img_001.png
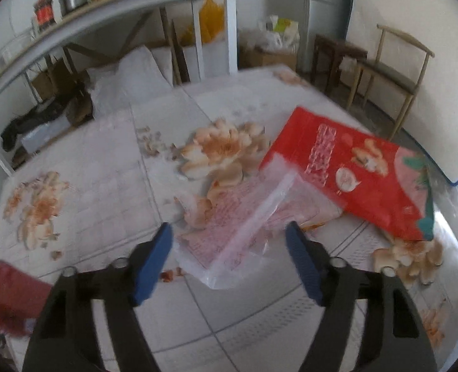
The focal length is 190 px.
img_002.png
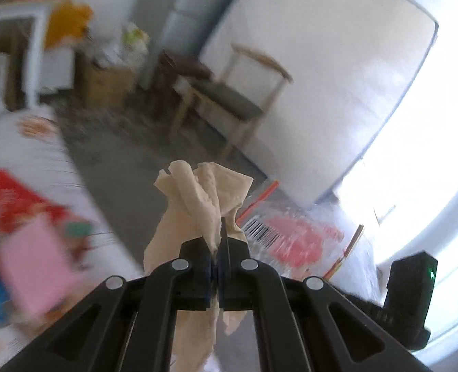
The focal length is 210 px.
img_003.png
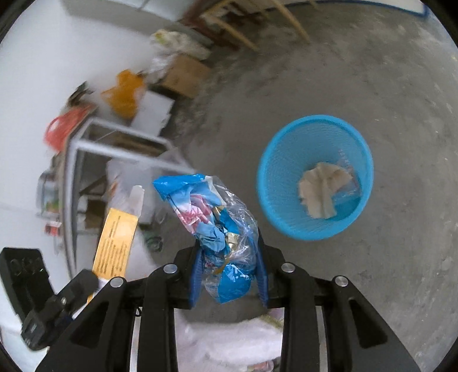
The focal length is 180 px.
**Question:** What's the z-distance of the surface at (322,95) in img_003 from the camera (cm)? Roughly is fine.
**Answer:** 53 cm

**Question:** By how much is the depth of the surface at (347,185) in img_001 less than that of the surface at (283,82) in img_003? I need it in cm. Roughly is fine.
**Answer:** 50 cm

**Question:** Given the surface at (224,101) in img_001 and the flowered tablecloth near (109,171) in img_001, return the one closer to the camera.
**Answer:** the flowered tablecloth near (109,171) in img_001

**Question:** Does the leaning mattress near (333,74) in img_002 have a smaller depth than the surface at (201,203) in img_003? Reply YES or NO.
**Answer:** NO

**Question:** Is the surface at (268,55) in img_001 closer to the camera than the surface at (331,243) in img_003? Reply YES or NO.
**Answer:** NO

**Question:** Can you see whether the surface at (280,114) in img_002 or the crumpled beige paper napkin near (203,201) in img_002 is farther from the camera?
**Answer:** the surface at (280,114) in img_002

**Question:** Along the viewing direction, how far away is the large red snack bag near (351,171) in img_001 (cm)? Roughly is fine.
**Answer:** 18 cm

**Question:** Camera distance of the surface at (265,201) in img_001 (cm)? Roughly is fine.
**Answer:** 13 cm

